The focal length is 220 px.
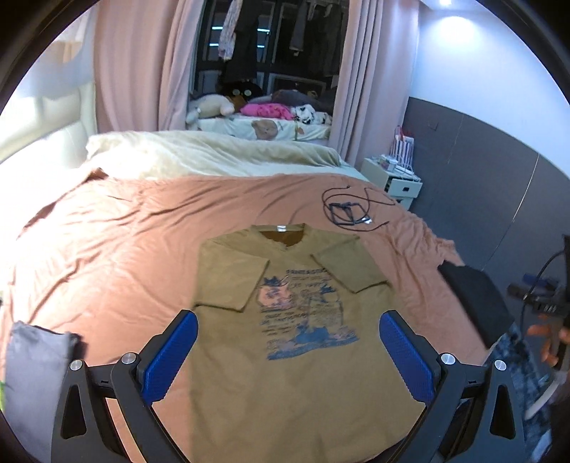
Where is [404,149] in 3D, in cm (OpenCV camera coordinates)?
(104.2, -85.7, 159.6)

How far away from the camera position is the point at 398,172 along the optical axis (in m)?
1.55

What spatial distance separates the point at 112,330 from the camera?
1.142 feet

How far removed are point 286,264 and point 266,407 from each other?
1.211 ft

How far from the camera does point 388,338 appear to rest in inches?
3.82

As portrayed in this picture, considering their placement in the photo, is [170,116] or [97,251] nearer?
[97,251]

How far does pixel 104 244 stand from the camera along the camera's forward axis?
20.97 inches

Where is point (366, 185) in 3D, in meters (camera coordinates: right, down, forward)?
(0.414, -0.320, 1.055)

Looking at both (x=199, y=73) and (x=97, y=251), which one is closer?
(x=97, y=251)

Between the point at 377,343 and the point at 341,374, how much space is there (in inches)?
4.52

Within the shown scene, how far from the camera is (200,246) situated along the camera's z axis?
0.60 meters

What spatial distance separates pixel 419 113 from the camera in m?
1.46

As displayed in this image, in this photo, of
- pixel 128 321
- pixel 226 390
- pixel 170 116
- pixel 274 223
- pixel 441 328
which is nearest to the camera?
pixel 226 390

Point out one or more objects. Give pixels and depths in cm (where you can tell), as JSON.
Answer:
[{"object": "folded black garment", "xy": [474, 299]}, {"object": "grey cloth", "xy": [32, 374]}, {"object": "olive-tan T-shirt", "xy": [285, 356], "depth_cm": 38.3}, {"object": "orange bedsheet", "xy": [107, 249], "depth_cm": 52.6}]

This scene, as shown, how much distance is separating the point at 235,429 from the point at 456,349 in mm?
552

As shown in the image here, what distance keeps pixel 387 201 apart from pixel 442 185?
98.0 cm

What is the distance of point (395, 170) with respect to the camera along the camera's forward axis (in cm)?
155.4

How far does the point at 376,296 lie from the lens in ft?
1.74
